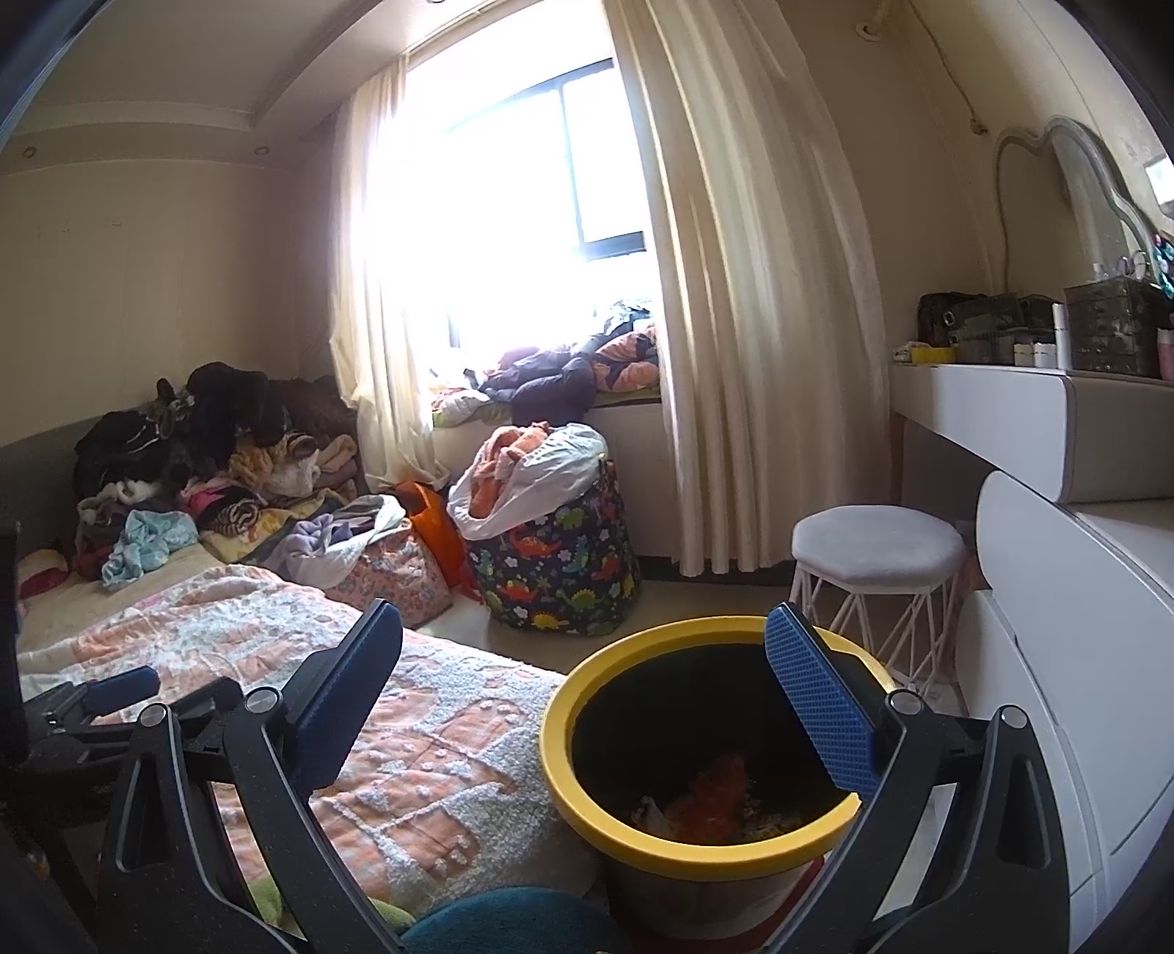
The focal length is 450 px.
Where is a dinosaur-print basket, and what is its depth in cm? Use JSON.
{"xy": [564, 571], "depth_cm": 123.0}
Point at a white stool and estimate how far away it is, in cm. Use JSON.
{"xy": [870, 551], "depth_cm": 64.0}
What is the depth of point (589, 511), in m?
1.242
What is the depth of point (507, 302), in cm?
235.7
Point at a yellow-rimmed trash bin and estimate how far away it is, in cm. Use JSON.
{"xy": [674, 697], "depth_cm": 39.5}
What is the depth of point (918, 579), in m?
0.546
